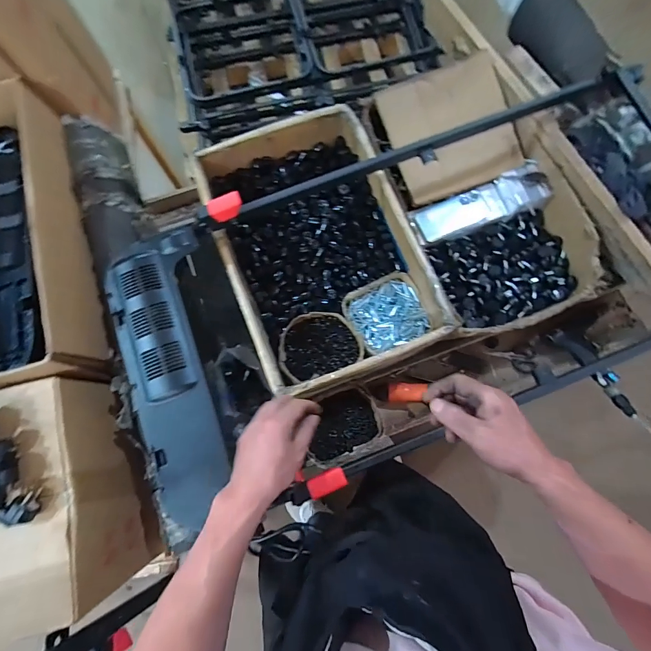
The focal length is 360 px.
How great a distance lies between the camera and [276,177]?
2.650 feet

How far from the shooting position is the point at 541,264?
31.00 inches

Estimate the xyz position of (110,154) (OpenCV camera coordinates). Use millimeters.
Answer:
(-454, -361, 764)

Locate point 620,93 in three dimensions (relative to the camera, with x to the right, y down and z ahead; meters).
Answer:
(0.599, -0.471, 0.732)

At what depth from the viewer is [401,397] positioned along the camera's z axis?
0.765 meters

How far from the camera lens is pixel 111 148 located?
2.529ft

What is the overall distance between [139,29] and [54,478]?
2.167 meters

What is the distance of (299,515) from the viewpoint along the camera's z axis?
4.256 feet

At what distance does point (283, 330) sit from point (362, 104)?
0.527m

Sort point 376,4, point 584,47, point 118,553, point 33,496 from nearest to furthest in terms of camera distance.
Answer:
point 33,496 < point 118,553 < point 584,47 < point 376,4

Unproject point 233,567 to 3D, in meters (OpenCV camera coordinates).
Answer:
(-0.101, 0.266, 0.397)

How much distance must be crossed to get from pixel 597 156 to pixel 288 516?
4.436 feet

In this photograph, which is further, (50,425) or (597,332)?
(597,332)

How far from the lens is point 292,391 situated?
0.610 metres

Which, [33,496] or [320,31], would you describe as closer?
[33,496]

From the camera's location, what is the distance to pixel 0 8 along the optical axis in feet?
1.938

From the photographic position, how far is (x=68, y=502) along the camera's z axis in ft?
1.718

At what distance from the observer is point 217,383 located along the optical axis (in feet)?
2.281

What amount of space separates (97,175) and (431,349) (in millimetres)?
780

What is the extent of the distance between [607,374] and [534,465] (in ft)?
1.742

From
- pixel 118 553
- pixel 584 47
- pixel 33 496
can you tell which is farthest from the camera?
pixel 584 47

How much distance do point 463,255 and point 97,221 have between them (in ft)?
2.454

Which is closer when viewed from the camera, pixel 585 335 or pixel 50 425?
pixel 50 425
